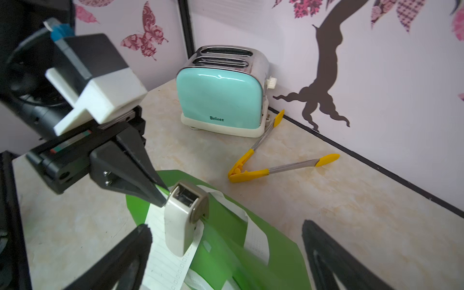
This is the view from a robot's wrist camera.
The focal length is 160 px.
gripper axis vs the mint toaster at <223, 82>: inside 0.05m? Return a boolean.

True

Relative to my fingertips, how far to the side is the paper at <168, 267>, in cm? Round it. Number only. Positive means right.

-7

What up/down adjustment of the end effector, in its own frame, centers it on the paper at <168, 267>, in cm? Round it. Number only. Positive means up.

-13

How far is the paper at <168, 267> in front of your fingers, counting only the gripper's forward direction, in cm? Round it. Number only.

5

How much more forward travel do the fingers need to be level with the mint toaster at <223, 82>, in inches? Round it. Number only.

14

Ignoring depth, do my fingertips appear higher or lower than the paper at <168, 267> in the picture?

Higher

